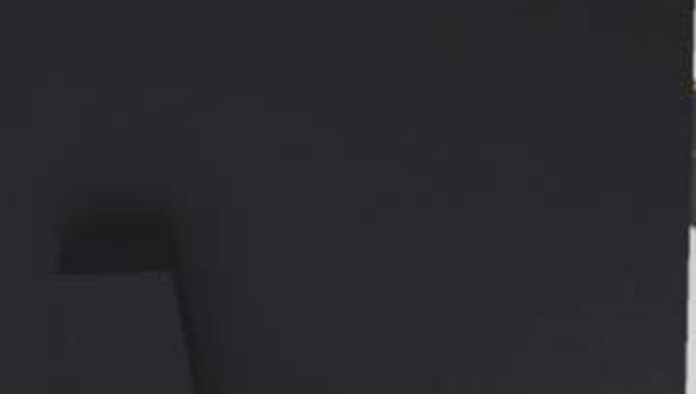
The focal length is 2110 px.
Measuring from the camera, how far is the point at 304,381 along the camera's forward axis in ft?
3.465

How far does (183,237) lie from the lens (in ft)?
3.268

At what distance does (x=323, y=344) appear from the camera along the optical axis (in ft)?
3.407

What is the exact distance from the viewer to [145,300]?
3.240 feet

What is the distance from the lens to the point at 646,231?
3.217ft
